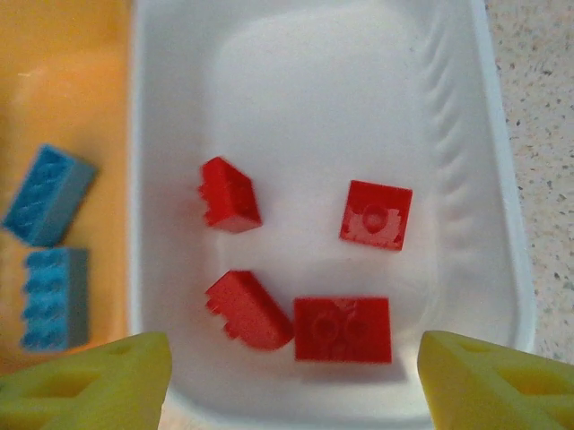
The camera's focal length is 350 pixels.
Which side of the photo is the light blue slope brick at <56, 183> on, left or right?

left

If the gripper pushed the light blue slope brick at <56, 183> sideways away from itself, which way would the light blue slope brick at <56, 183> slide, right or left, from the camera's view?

left

